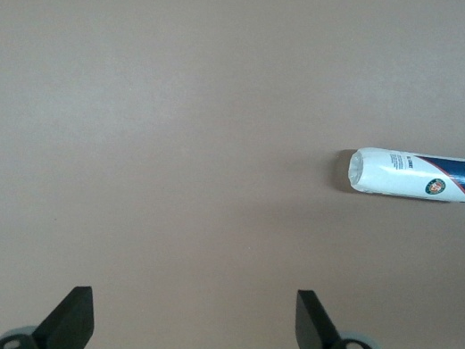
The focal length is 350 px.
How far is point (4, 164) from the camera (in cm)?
61.8
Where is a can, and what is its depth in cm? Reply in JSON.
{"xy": [421, 175], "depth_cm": 54.3}
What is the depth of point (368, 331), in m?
0.662
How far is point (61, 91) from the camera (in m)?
0.599
